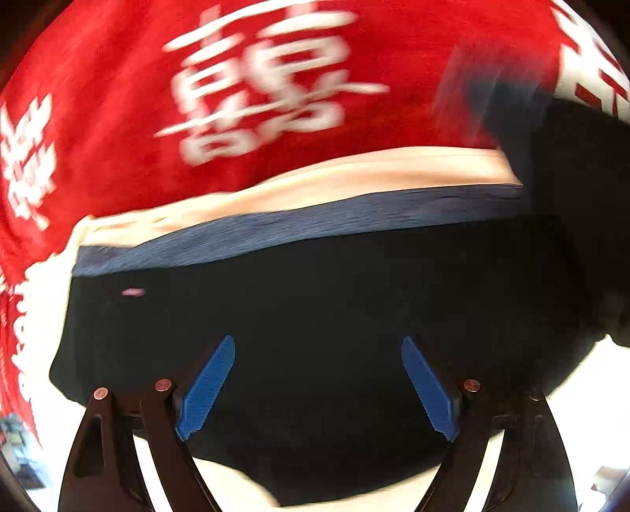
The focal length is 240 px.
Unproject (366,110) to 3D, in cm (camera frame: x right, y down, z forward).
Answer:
(4.6, -14.5, 18.4)

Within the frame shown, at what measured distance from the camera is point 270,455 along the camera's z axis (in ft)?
0.485

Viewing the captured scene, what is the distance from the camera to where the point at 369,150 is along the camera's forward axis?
0.226 metres

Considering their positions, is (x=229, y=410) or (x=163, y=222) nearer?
(x=229, y=410)

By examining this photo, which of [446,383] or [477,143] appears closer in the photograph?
[446,383]

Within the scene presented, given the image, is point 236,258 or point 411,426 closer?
point 411,426

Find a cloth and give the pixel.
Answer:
[117,117]

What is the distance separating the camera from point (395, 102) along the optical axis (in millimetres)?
174

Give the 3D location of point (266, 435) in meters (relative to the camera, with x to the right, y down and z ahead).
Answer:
(-0.039, 0.129, 0.155)

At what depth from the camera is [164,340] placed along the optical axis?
0.200m

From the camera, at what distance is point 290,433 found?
0.154 m

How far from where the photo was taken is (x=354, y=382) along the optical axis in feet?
0.533

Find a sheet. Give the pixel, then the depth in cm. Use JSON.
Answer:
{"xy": [354, 173], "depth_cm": 22.5}

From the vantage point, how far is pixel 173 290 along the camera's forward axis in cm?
22.1

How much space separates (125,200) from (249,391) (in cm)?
28.0

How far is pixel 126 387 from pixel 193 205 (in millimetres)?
222

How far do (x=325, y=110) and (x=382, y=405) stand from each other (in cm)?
24.5

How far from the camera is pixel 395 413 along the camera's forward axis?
150 millimetres

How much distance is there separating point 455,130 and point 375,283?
0.193 metres
